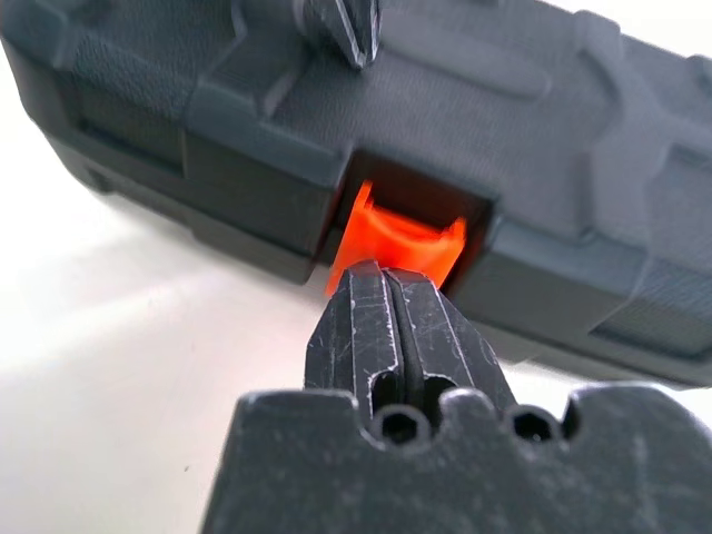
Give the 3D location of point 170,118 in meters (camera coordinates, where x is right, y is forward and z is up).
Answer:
(-0.042, 0.102, 0.034)

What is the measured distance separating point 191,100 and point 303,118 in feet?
0.09

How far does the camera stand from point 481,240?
10.1 cm

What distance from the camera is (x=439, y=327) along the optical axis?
71mm

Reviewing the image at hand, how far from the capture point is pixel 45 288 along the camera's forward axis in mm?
141

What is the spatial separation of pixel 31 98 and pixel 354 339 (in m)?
0.11

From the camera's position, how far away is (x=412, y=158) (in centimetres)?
10.4

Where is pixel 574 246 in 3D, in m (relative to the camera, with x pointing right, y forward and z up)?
(0.050, 0.099, 0.004)

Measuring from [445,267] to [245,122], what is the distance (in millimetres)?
58

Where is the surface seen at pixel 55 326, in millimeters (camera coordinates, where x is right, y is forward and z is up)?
(-92, 136, -20)

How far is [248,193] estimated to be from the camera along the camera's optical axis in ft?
0.37

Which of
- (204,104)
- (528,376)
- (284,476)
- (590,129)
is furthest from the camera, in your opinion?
(528,376)

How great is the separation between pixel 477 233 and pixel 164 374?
0.335ft

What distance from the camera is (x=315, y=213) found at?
110 millimetres

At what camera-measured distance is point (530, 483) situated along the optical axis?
44 mm

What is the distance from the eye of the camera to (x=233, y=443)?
4.8 cm

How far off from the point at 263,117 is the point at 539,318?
0.09 metres

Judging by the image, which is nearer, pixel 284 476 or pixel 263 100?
pixel 284 476

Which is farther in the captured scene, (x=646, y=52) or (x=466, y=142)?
(x=646, y=52)

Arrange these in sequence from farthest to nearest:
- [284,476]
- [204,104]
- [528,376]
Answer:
[528,376] > [204,104] > [284,476]

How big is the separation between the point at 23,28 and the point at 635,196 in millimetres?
152

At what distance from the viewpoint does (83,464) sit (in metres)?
0.12

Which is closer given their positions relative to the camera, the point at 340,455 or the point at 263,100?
the point at 340,455
